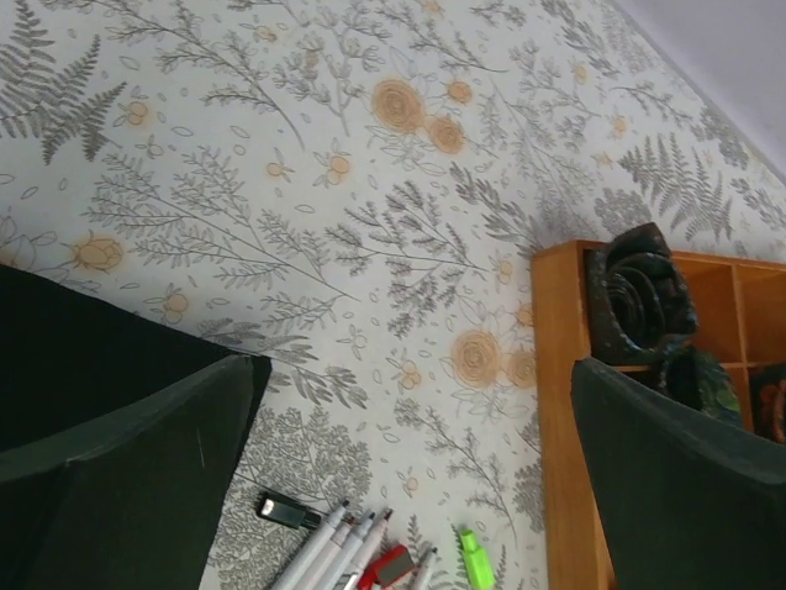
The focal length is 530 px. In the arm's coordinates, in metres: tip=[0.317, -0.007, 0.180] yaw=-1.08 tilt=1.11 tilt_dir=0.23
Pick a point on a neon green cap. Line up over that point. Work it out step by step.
Neon green cap: pixel (476, 559)
Going straight down, the gripper lands at: (275, 380)
Error right in the picture ≈ 0.126 m
Error up in the picture ≈ -0.109 m
Picture right, in the arm's axes = (cos(yaw), sin(yaw)) = (cos(-1.08), sin(-1.08)) = (0.471, -0.882)
Picture up, in the arm's axes = (-sin(yaw), cos(yaw)) = (0.882, 0.471)
Move = error right × picture right + error up × picture up = 0.126 × (0.471, -0.882) + (-0.109) × (0.882, 0.471) = (-0.037, -0.162) m
Goal = tip + move = (0.317, -0.007) + (-0.037, -0.162) = (0.280, -0.169) m
Length of the move = √((-0.037)² + (-0.162)²) = 0.166 m
Lined up before moving (within 0.02 m)? 0.166 ≥ 0.02, so no
